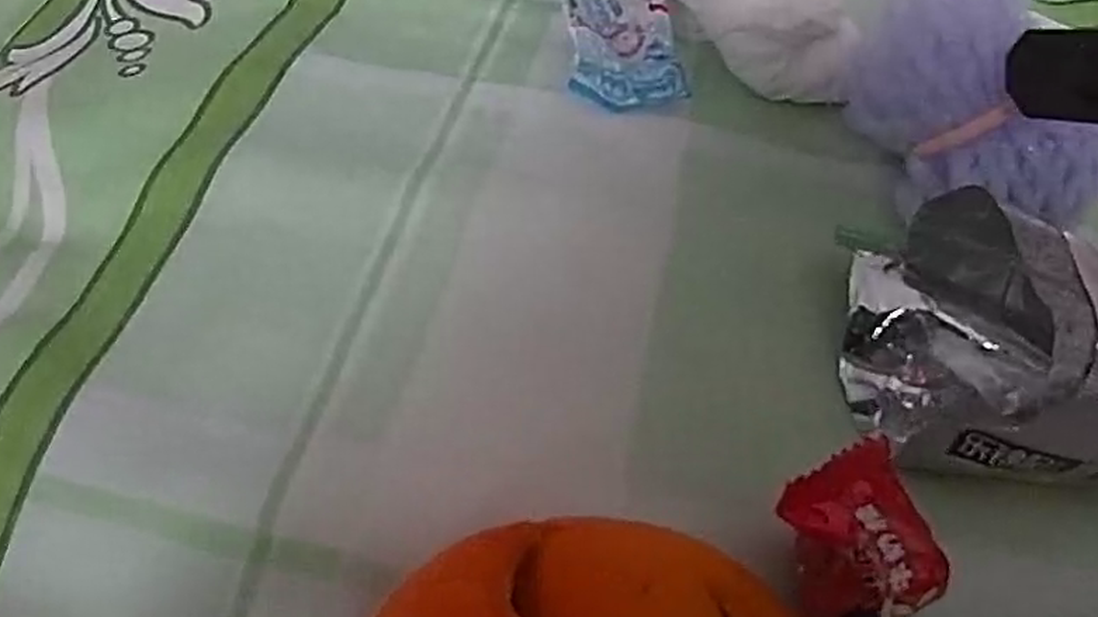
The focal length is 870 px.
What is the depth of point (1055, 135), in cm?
16.6
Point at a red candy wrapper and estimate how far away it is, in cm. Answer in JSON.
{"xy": [866, 546], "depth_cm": 11.8}
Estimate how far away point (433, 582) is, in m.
0.10
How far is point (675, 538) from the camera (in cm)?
11.4
